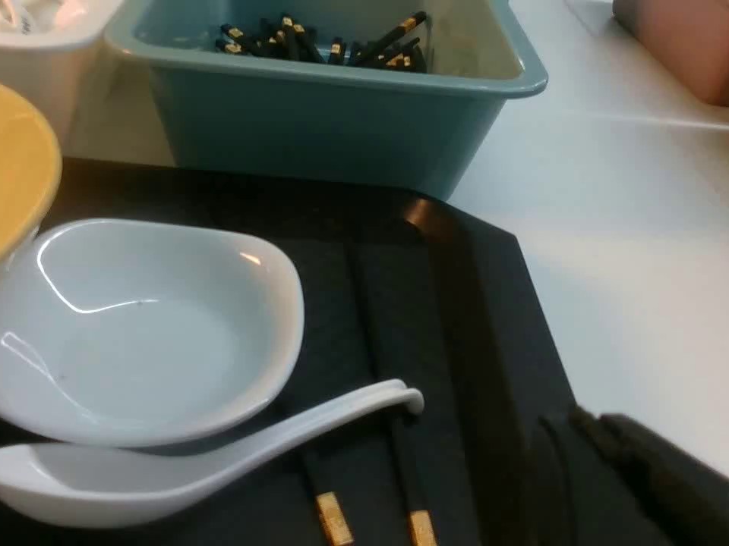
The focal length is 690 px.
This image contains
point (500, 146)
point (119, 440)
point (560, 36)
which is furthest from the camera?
point (560, 36)

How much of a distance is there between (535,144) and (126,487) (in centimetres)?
39.7

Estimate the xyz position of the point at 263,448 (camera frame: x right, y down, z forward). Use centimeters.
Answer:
(-1.5, 2.6, 10.1)

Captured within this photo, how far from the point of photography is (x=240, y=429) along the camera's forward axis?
266 millimetres

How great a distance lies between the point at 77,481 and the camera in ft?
0.742

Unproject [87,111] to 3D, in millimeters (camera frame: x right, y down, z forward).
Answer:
(-174, -101, 429)

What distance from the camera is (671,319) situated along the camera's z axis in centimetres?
37.6

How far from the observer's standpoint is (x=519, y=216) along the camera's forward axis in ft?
1.443

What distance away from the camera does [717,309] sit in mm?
388

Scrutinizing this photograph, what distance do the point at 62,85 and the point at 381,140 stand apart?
6.79 inches

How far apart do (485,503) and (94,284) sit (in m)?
0.192

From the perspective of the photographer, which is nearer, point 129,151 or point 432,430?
point 432,430

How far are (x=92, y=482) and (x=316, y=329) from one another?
0.127 m

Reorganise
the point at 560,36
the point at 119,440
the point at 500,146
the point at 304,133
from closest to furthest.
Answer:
the point at 119,440 → the point at 304,133 → the point at 500,146 → the point at 560,36

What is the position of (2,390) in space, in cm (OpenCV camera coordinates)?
(-13.2, 4.3, 24.5)

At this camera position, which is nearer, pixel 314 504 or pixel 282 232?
pixel 314 504

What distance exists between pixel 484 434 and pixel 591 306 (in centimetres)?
13.7

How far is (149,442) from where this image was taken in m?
0.239

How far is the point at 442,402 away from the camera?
29.9 cm

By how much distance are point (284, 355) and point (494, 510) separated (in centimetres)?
9.9

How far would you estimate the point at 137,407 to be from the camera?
0.269 metres

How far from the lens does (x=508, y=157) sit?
1.642 ft

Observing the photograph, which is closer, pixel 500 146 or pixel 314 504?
pixel 314 504
